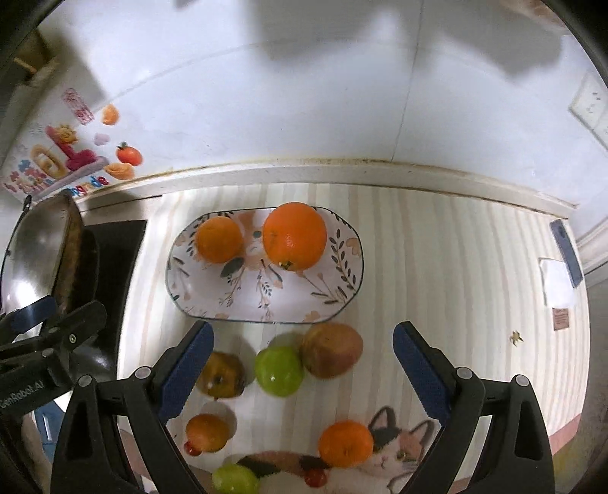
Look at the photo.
the point at (169, 157) distance from viewpoint (centimeters): 33
the point at (249, 330) distance from viewpoint (centimeters): 30
the point at (406, 200) distance from viewpoint (centimeters): 34
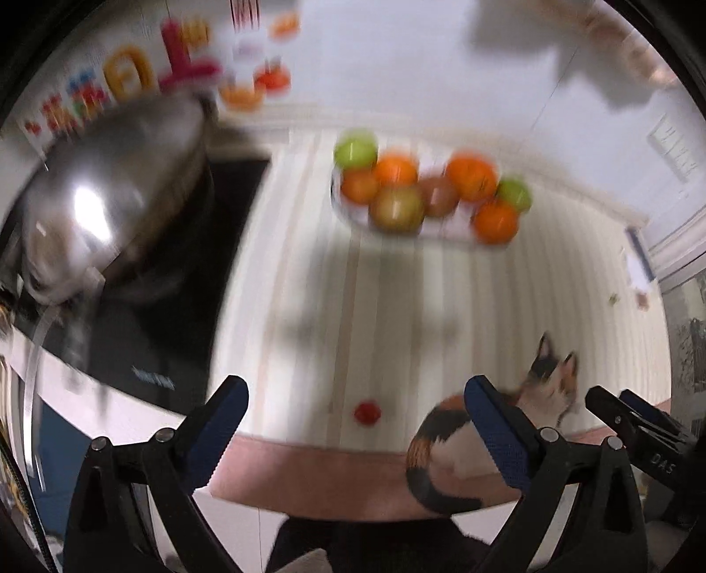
the point at (353, 278) distance from viewpoint (centimeters): 33
the point at (203, 470) distance from viewpoint (centimeters): 6
the point at (358, 511) distance from viewpoint (centimeters): 24
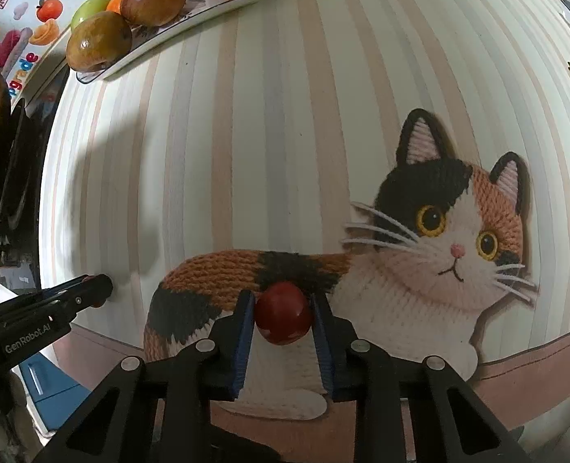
the point at (131, 121) distance from viewpoint (centimeters): 17
the point at (402, 60) distance from viewpoint (centimeters): 12
the point at (293, 233) distance from viewpoint (centimeters): 14
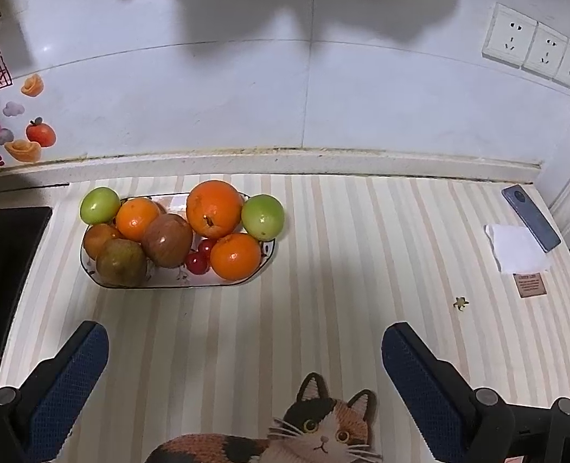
the point at (248, 52) distance from viewpoint (centimeters): 40
the point at (424, 334) distance from viewpoint (centimeters): 41
the point at (525, 268) distance from viewpoint (centimeters): 47
